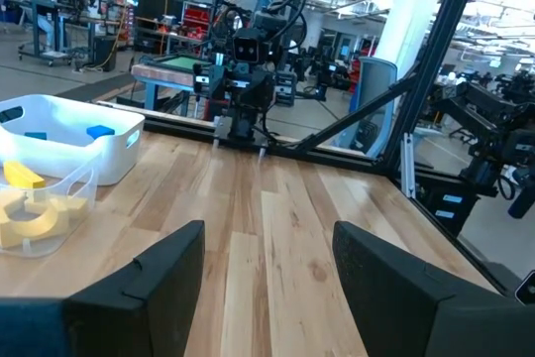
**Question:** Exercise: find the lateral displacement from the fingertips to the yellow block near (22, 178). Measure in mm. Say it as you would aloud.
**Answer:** left: two hundred seventy-five millimetres

